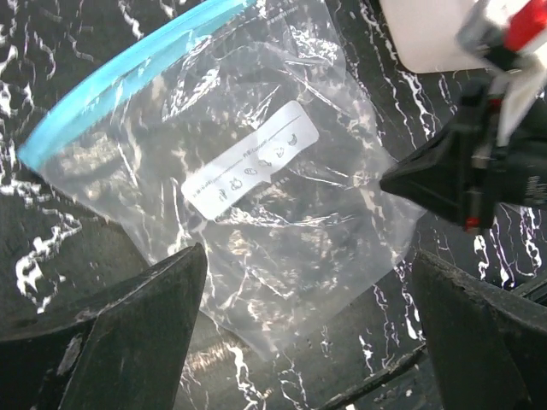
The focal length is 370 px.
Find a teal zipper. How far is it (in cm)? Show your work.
Position in the image: (132, 68)
Edges: (118, 55), (143, 87)
Size in the image = sqrt((143 - 118)^2 + (87 - 55)^2) = 41 px
Actual size: about 2.9 cm
Distance = focal length * actual size / size in the image = 370 * 2.9 / 41 = 26.2 cm
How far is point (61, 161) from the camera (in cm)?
29.9
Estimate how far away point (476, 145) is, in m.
0.23
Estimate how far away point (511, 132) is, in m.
0.22
